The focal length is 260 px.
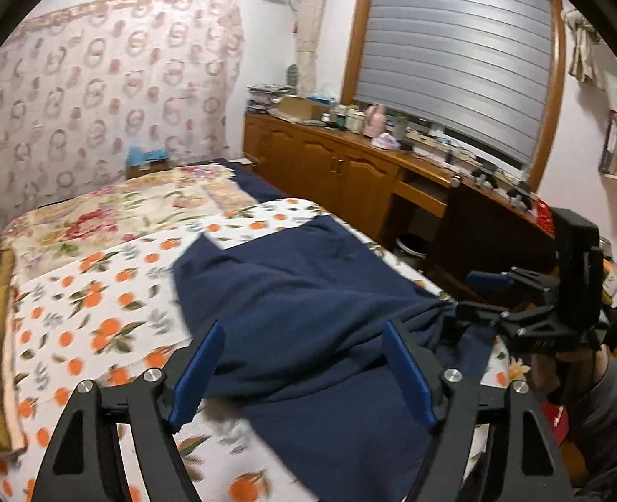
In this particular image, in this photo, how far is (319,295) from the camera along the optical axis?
9.22 inches

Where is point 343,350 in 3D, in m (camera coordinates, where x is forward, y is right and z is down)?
(0.211, 0.030, 0.086)

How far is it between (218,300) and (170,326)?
0.06m

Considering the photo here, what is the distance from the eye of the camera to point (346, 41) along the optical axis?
4.869 feet

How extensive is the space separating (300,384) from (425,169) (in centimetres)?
121.6

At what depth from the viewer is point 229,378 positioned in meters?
0.18

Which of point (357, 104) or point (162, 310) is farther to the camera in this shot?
point (357, 104)

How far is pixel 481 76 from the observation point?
1012mm

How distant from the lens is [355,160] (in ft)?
4.51

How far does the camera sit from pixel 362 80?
5.297ft

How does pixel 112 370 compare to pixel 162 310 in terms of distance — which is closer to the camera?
pixel 112 370

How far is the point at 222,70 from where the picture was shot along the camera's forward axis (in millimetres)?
1581

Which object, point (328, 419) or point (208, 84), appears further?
point (208, 84)

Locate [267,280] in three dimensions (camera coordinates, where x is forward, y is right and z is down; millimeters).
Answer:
(240, -39, 28)

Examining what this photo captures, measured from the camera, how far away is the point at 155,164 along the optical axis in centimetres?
148.9

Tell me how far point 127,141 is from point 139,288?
1.83 m

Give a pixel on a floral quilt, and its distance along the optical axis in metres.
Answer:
(113, 211), 0.842 metres

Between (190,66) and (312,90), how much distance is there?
3.287 ft
